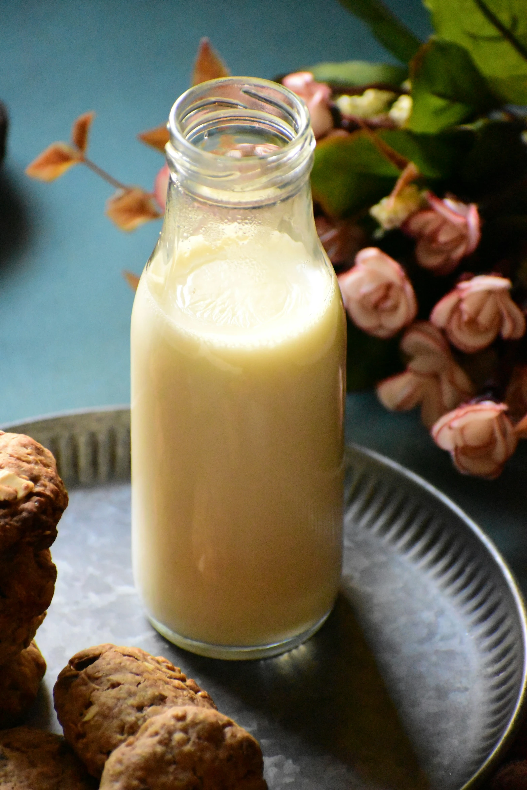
The range from the camera to the pink rose bud seen at (x=426, y=377) is 17.4 inches.
Relative to the camera, the glass milk bottle seen at (x=238, y=385) sits at a depth of 13.6 inches.
In the real scene, the pink rose bud seen at (x=426, y=377) and the spot at (x=437, y=619) are separated by 3.2 inches, point to point.
Relative to the camera, the green leaf seen at (x=373, y=171) sits at a depth of 17.4 inches.
The camera is separated from the spot at (x=422, y=644) by 15.4 inches.
Between the spot at (x=244, y=218) and the glass milk bottle seen at (x=238, y=385), the distance is 1.6 inches.
Between the spot at (x=437, y=619) and the spot at (x=244, y=218), the one that lies farther from the camera is the spot at (x=437, y=619).
